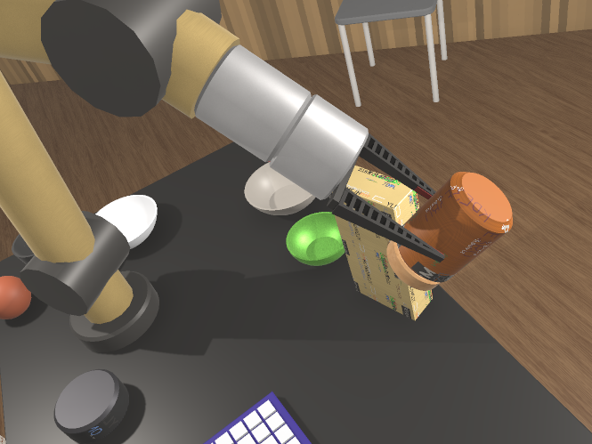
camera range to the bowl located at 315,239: 82cm.
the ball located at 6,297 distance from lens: 83cm.
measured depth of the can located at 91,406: 67cm.
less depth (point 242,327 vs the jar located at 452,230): The jar located at 452,230.
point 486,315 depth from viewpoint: 173cm.
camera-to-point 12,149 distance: 57cm.
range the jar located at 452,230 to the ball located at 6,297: 69cm.
